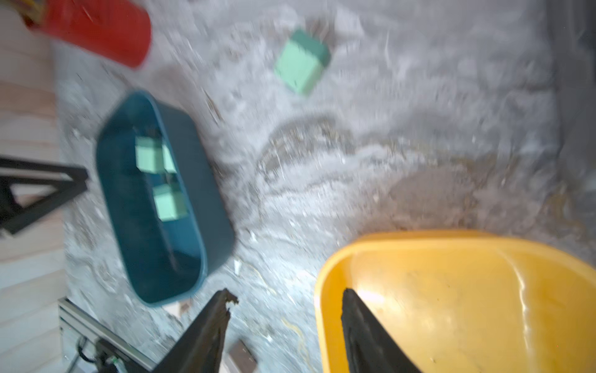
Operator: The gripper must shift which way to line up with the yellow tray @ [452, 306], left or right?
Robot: right
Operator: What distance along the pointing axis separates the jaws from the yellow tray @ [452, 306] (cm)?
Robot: 5.9 centimeters
